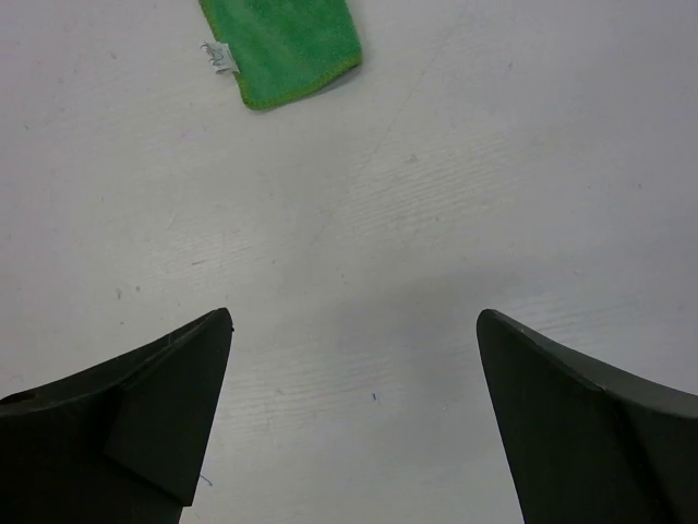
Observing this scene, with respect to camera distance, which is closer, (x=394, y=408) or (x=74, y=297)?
(x=394, y=408)

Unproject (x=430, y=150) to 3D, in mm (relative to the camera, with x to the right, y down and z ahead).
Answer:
(43, -70, 251)

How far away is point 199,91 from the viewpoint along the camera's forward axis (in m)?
0.272

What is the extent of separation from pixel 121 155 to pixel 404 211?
7.55 inches

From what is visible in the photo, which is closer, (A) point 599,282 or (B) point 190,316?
(A) point 599,282

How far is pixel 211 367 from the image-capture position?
0.425 ft

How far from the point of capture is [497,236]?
248 mm

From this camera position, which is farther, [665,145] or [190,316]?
[190,316]

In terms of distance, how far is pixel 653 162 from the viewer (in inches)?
9.16

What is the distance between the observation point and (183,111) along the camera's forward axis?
0.902 feet

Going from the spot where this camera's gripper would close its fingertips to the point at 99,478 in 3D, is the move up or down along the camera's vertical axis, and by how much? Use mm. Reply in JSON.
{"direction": "down", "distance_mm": 19}

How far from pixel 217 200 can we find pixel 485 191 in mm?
166

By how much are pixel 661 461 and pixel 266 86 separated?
0.865 feet

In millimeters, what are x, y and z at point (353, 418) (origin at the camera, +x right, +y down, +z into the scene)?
(-2, 94, 268)

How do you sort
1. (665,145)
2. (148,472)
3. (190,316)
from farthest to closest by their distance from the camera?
(190,316) → (665,145) → (148,472)

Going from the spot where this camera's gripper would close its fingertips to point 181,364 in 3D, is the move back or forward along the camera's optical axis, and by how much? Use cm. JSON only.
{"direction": "back", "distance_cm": 4.1}

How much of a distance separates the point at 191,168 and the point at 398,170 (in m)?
0.134

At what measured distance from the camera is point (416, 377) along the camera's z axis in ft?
0.854

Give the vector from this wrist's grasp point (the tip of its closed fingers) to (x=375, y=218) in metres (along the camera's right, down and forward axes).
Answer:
(0.012, -0.048, 0.110)

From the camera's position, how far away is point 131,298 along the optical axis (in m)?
0.289

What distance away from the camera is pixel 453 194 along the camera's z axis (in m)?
0.251

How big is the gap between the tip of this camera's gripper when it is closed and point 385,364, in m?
0.122

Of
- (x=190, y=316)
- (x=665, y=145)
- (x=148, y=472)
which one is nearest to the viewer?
(x=148, y=472)

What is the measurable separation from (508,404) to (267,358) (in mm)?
185

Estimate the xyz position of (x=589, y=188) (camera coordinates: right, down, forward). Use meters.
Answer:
(0.130, -0.045, 0.239)

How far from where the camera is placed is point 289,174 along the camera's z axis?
26.6cm
